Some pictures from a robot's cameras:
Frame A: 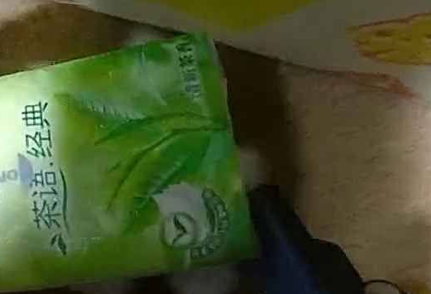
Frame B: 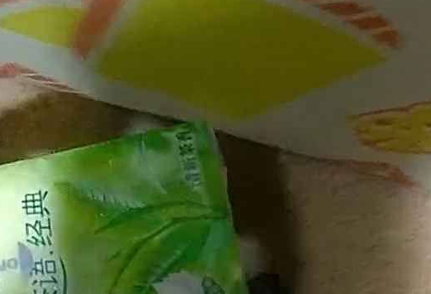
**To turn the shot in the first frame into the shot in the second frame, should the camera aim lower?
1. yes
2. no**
2

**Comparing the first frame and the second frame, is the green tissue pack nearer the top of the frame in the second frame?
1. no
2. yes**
1

